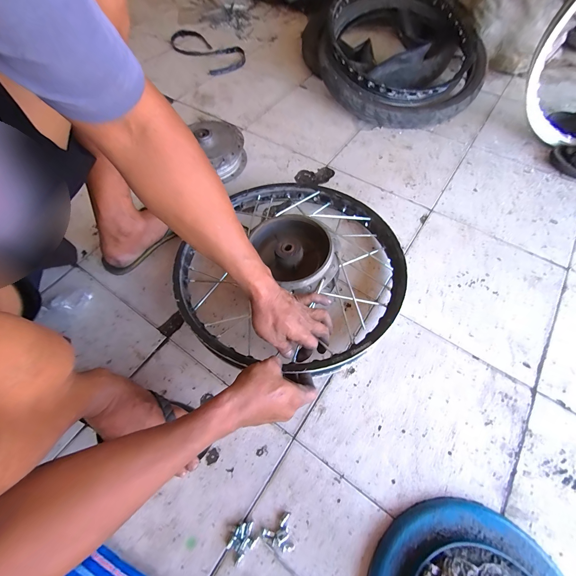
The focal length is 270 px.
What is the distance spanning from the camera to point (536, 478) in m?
0.404

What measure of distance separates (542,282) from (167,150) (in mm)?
724

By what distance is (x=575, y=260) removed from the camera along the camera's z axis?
1.908ft

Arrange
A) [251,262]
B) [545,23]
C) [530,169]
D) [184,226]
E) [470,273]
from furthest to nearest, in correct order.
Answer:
[545,23], [530,169], [470,273], [251,262], [184,226]

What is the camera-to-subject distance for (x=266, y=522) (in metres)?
0.385

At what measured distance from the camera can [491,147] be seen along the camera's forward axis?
765 millimetres

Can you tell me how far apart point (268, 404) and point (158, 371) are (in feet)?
0.900

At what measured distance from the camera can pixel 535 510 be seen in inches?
15.18

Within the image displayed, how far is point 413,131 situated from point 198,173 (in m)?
0.772

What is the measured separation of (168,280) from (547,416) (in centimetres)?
74.2

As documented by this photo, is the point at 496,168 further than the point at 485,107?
No

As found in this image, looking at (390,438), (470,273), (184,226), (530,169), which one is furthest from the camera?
(530,169)

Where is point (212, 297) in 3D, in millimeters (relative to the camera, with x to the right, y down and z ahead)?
(-156, 20, 552)

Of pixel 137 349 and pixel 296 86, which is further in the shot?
pixel 296 86

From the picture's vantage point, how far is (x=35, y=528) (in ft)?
0.671

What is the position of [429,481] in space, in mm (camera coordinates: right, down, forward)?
(214, 292, 405)

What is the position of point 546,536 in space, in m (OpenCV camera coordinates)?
(0.359, 0.344, 0.372)

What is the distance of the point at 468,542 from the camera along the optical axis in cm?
35.5

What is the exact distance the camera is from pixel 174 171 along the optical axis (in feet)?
0.921

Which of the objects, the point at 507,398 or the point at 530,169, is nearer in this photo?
the point at 507,398

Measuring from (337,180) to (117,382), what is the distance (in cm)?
65.9

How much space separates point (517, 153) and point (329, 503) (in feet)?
3.202

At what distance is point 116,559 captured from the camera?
364mm
